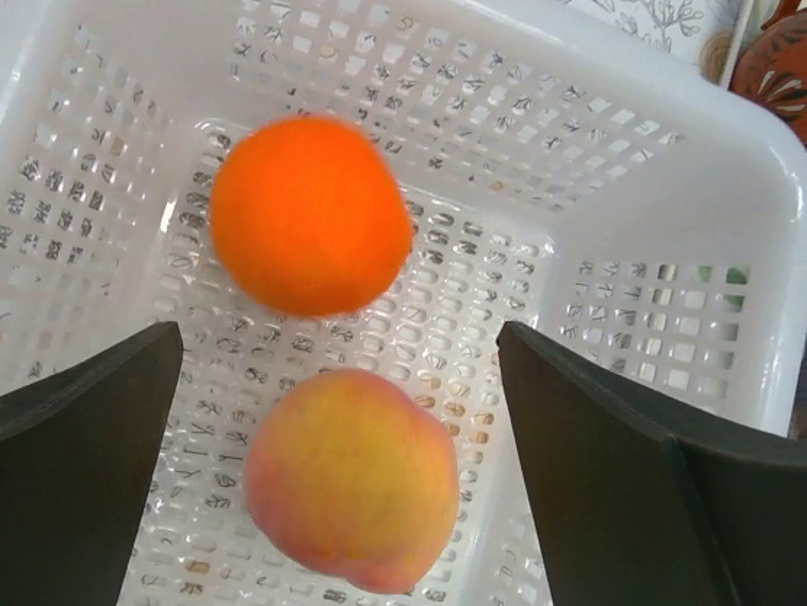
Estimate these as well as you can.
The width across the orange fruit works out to 6.7cm.
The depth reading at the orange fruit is 18.8cm.
